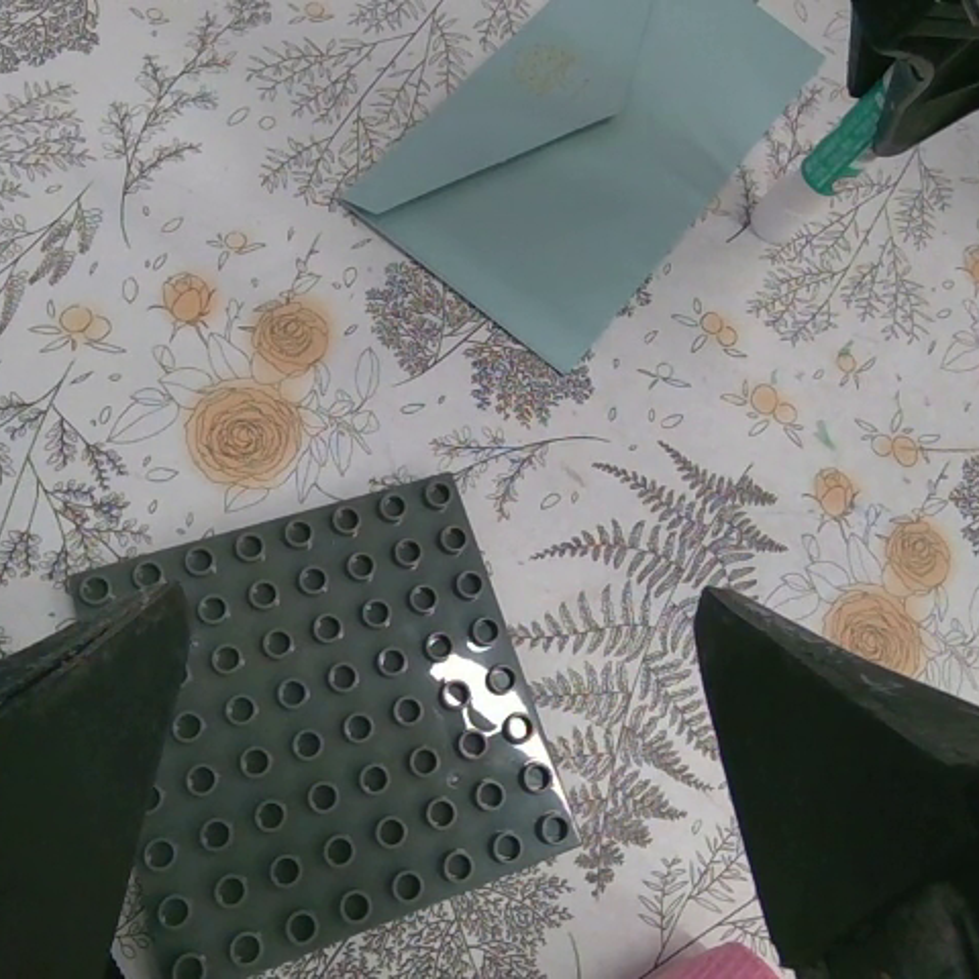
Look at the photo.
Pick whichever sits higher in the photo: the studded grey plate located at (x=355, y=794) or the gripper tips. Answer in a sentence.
In the photo, the gripper tips appear higher than the studded grey plate located at (x=355, y=794).
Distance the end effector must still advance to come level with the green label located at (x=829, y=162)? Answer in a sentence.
In the gripper's forward direction, the gap from the tips to the green label located at (x=829, y=162) measures 22 cm.
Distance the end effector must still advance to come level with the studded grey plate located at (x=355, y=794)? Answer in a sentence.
In the gripper's forward direction, the gap from the tips to the studded grey plate located at (x=355, y=794) measures 2 cm.
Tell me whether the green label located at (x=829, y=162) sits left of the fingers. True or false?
False
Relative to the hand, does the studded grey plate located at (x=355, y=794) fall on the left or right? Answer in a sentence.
With the gripper as reference, the studded grey plate located at (x=355, y=794) sits to the left.
